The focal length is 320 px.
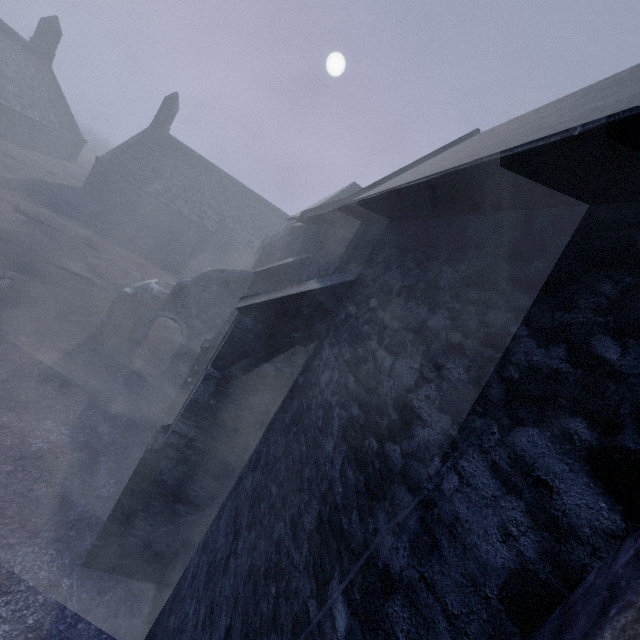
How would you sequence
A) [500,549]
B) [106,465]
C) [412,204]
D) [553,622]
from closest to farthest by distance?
[553,622], [500,549], [412,204], [106,465]

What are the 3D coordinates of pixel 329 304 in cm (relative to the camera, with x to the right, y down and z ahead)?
(13, -21, 441)

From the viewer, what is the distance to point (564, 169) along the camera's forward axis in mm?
1510

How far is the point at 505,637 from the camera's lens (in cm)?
113

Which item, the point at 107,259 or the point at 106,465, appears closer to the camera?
the point at 106,465

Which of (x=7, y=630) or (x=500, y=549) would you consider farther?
(x=7, y=630)

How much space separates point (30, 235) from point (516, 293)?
1932cm

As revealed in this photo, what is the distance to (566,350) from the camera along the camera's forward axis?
1455 millimetres

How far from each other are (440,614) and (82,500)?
6856mm

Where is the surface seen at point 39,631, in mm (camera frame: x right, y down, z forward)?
(-3602, 4000, 4109)

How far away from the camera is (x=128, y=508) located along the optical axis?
481 centimetres

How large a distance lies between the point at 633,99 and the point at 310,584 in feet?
18.6

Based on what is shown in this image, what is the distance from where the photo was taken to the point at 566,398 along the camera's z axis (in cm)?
135

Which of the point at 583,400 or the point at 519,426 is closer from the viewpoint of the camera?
the point at 583,400

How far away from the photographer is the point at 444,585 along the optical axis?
1.40m

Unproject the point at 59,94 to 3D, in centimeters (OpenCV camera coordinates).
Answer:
(-3030, -2623, 3722)

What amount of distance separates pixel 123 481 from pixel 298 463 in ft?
18.0

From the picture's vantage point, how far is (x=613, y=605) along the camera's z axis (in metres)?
0.72

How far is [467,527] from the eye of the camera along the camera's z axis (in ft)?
4.72

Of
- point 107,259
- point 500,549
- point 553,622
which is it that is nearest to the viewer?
point 553,622

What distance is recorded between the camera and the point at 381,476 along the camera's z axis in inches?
81.3

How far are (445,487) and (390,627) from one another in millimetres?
683

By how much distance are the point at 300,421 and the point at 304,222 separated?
946 cm
